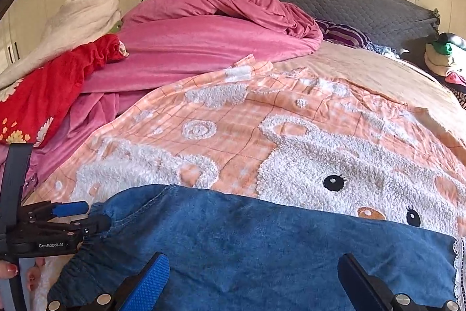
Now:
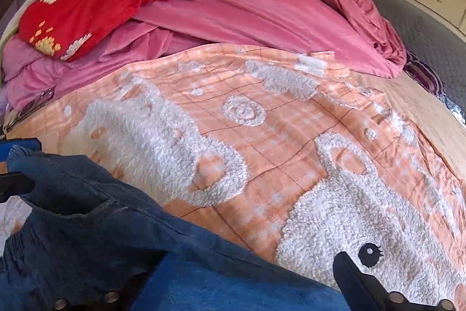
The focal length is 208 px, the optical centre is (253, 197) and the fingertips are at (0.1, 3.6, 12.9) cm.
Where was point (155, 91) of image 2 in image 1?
[127, 142]
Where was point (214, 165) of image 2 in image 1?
[192, 170]
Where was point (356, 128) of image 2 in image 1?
[288, 104]
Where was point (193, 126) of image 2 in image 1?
[166, 153]
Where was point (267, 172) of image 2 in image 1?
[231, 160]
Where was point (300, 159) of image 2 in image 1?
[253, 143]
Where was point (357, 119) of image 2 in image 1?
[286, 97]
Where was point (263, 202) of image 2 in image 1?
[236, 178]
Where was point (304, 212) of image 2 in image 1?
[266, 172]
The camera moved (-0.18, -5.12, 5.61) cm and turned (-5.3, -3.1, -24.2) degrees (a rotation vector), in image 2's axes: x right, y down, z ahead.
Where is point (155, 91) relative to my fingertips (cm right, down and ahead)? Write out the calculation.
Match in image 1: (127, 142)
Lens distortion: too large to triangulate
Estimated depth: about 23.6 cm
Right of the camera: about -13.6 cm
Down from the camera: about -14.5 cm
From the fingertips = (right, down, depth) - fingertips = (-13.6, -14.5, 23.6) - (0.1, 3.6, 12.9) = (-13.7, -18.1, 10.7) cm
Would closing now pinch that exact spot? no
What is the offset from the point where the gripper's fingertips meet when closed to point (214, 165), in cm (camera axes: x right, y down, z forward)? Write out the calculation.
Match in image 1: (192, 170)
Lens distortion: small
With the camera's turn undone = (192, 170) rotated by (5.3, 3.1, 24.2) degrees = (223, 130)
Disparity in y = 130 - 165 = -35 px
Pixels from centre = 130 - 197 = -67 px
Depth = (focal length * move down - pixels from centre * move ahead) / disparity = (208 * (-5.12) - (-67) * 5.61) / (-35) = (-1064.96 - (-375.87)) / (-35) = -689.09 / (-35) = 19.7 cm
Right of the camera = (x - centre x) * depth / focal length = (214 - 253) * 19.7 / 208 = -3.7 cm
Down from the camera = (y - centre y) * depth / focal length = (165 - 197) * 19.7 / 208 = -3.0 cm
From the fingertips = (right, down, depth) - fingertips = (-3.7, -3.0, 19.7) - (0.1, 3.6, 12.9) = (-3.8, -6.6, 6.8) cm
Would closing now pinch that exact spot? no
